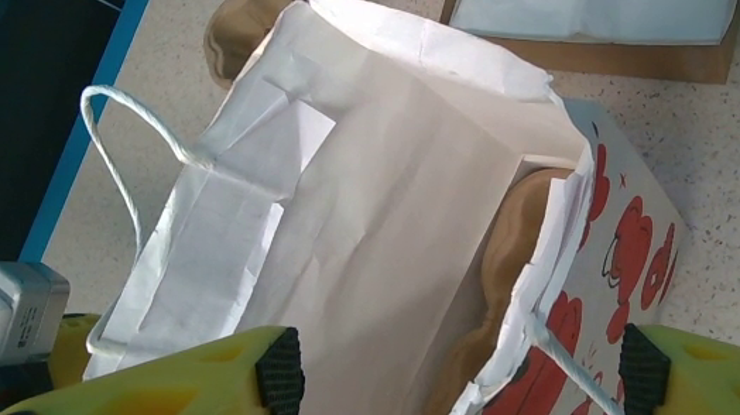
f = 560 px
How far forward until the jaws are level with the bag at 379,170? Roughly is fine. Tell me briefly. 17 centimetres in the pointing direction.
Is the bag at 379,170 right of the gripper or left of it? Tell me briefly. Going by the photo, left.
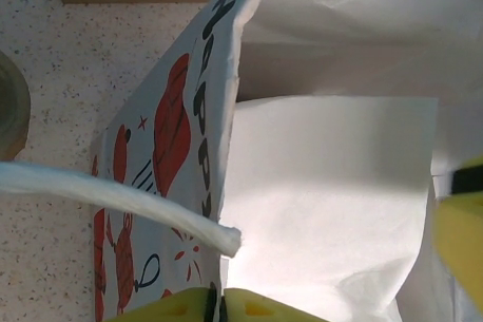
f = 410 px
How far forward until the jaws are level with the paper bag at 190,116? Roughly is fine. Tell me briefly. 3 centimetres in the pointing direction.
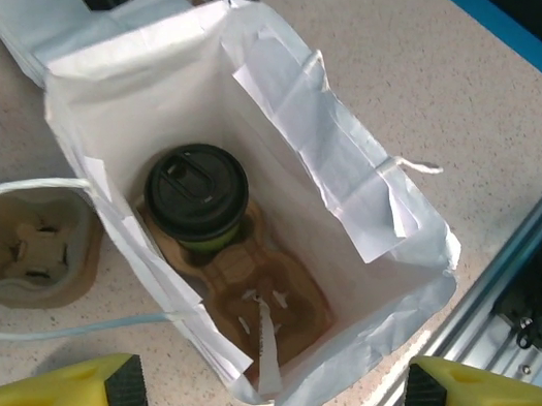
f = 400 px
How far forward until the jaws are level with the spare cardboard carrier at 19,254? Roughly is fine. Tell me briefly. 26 centimetres in the pointing direction.
